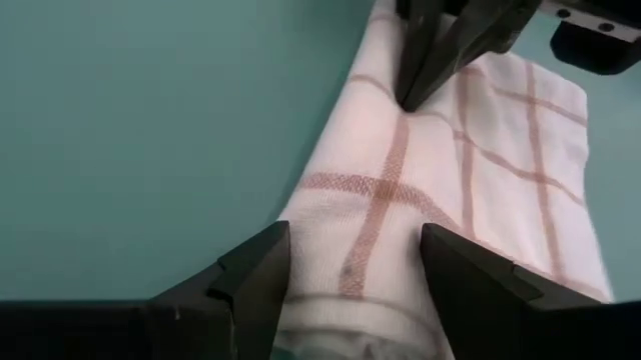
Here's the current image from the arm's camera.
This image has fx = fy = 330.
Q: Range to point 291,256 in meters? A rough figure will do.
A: 0.11 metres
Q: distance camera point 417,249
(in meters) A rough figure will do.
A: 0.12 metres
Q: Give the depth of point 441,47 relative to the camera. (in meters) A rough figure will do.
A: 0.17 metres
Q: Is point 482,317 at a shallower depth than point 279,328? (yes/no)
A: Yes
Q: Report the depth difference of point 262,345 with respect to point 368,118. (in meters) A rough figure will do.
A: -0.06 metres
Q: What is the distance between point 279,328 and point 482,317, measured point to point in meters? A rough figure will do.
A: 0.06 metres
